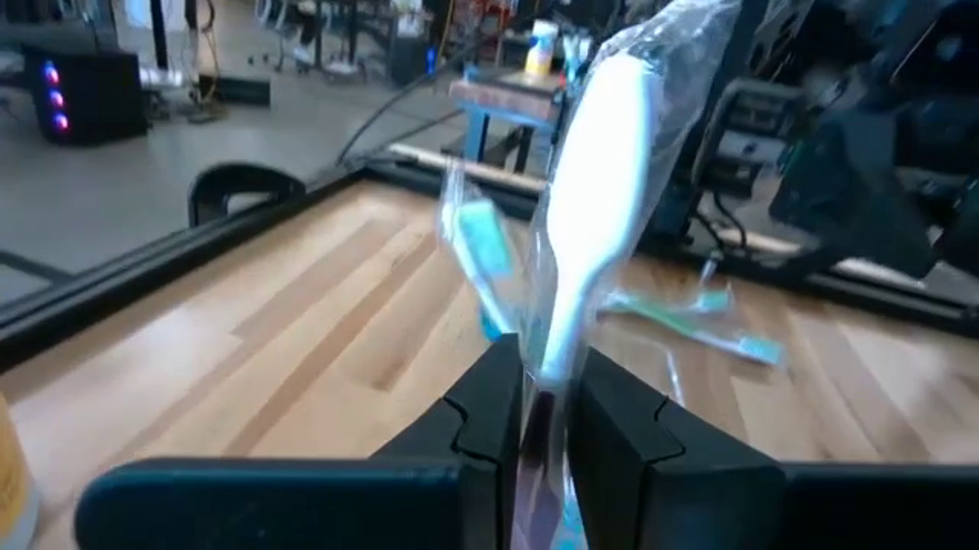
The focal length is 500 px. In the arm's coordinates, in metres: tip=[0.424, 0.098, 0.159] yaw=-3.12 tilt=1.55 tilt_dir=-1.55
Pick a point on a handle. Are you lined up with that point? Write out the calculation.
Handle: pixel (545, 379)
Going straight down, the gripper lands at: (538, 366)
Error right in the picture: about -0.002 m
Error up in the picture: about -0.020 m
Picture right, in the arm's axes = (cos(yaw), sin(yaw)) = (cos(-3.12), sin(-3.12)) = (-1.000, -0.022)
Picture up, in the arm's axes = (-sin(yaw), cos(yaw)) = (0.022, -1.000)
Move = error right * picture right + error up * picture up = -0.002 * (-1.000, -0.022) + (-0.020) * (0.022, -1.000) = (0.002, 0.020) m
New position = tip + move = (0.424, 0.098) + (0.002, 0.020) = (0.426, 0.118) m
Length of the move = sqrt(0.002^2 + 0.020^2) = 0.02010 m
Lined up (within 0.02 m)? 0.02010 >= 0.02, so no
